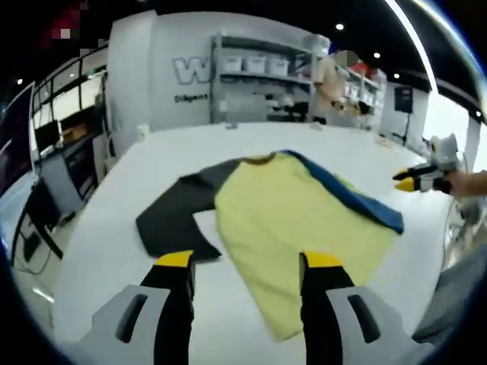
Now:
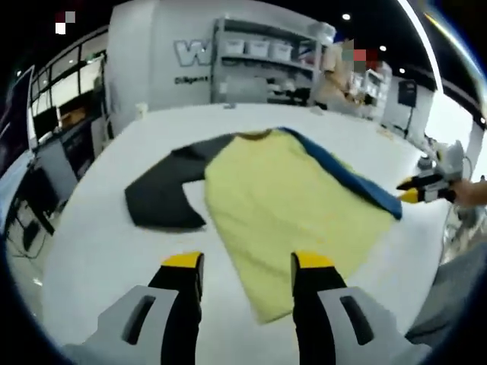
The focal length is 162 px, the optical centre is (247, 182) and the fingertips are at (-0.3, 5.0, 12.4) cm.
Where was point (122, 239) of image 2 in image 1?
[134, 266]
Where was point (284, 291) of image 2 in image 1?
[294, 312]
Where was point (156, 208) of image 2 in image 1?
[170, 240]
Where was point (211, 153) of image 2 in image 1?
[219, 181]
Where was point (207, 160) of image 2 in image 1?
[215, 188]
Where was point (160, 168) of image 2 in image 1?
[170, 197]
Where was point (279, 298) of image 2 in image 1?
[290, 319]
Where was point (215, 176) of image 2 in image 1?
[225, 204]
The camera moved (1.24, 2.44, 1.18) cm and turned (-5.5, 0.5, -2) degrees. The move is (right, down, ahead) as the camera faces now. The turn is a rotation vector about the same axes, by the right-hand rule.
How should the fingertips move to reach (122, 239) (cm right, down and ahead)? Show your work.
In image 1: (134, 266)
Lens distortion: too large to triangulate
Depth ≈ 17.3 cm
Right of the camera ≈ -18.3 cm
Down from the camera ≈ 8.3 cm
Offset = (right, down, depth) − fingertips = (-18.3, 8.3, 17.3) − (-0.3, 5.0, 12.4) = (-18.0, 3.3, 4.9) cm
Between the fingers? no
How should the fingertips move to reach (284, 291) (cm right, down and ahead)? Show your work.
In image 1: (294, 312)
Lens distortion: too large to triangulate
Depth ≈ 14.3 cm
Right of the camera ≈ 4.1 cm
Down from the camera ≈ 11.9 cm
Offset = (right, down, depth) − fingertips = (4.1, 11.9, 14.3) − (-0.3, 5.0, 12.4) = (4.4, 6.9, 1.9) cm
Between the fingers? no
